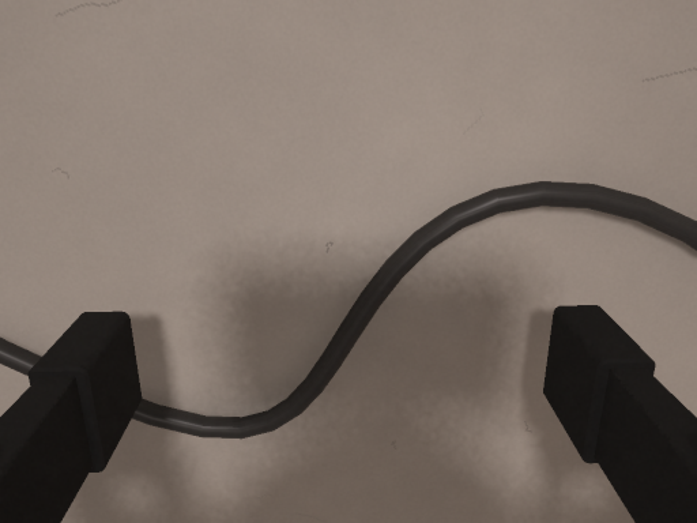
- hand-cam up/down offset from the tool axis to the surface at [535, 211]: up: 1 in
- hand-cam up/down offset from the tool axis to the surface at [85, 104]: up: 2 in
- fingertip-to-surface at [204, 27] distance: 3 in
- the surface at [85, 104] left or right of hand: left
